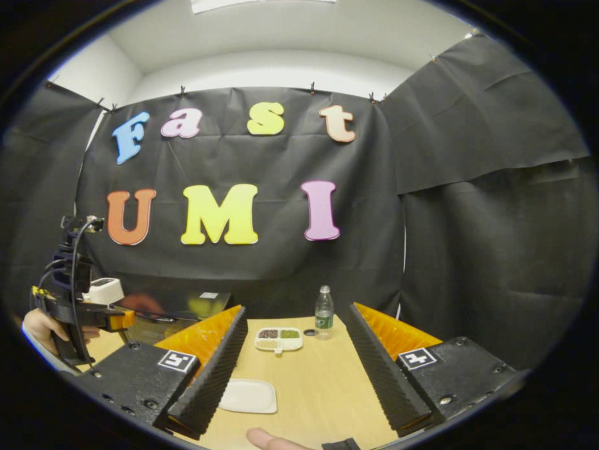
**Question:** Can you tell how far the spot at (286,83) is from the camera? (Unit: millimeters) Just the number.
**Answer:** 1025

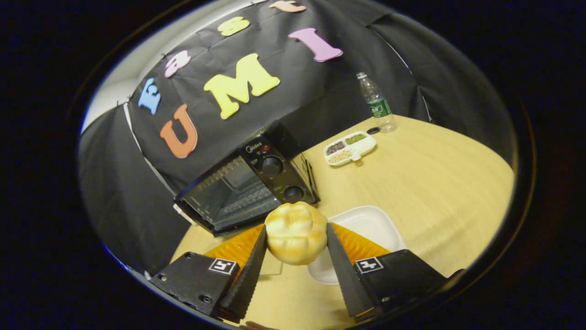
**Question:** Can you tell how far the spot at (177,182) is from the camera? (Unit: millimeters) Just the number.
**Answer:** 786

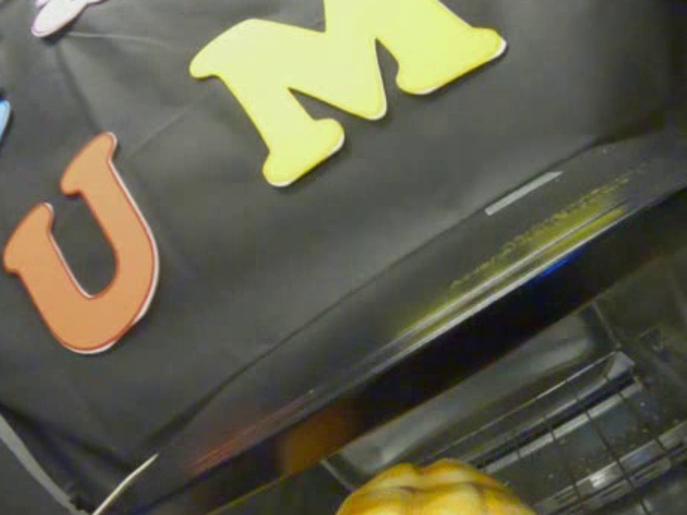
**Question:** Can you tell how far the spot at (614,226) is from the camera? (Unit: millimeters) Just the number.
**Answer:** 94

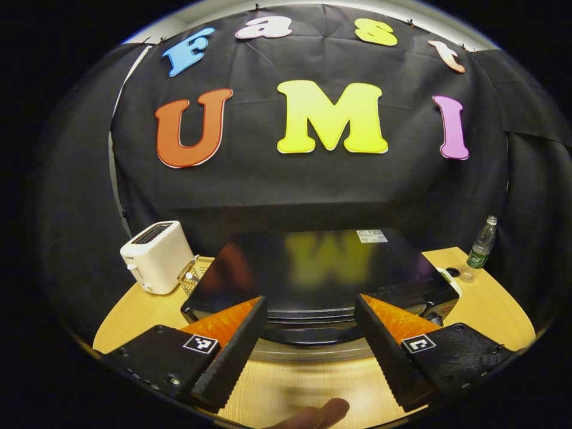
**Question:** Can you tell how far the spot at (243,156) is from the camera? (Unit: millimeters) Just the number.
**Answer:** 506

